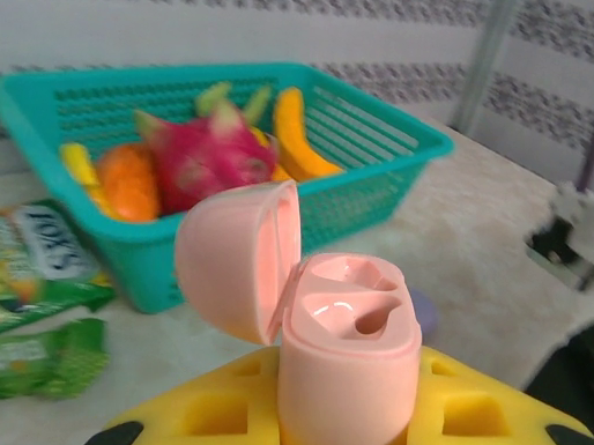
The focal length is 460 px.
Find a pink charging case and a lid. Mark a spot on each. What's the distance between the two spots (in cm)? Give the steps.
Pink charging case: at (350, 349), depth ≈ 5.8 cm
Lid: at (237, 243), depth ≈ 6.1 cm
Difference across the image ≈ 2.0 cm
Depth difference = 6.1 - 5.8 = 0.3 cm
Total distance = sqrt(difference across the image^2 + depth difference^2) = sqrt(2.0^2 + 0.3^2) = 2.0 cm
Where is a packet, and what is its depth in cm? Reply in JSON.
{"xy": [37, 274], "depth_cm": 31.3}
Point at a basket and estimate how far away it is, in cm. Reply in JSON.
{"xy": [384, 147], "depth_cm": 50.7}
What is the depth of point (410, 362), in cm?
6.1
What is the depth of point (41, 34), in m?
0.403
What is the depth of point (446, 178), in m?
0.636
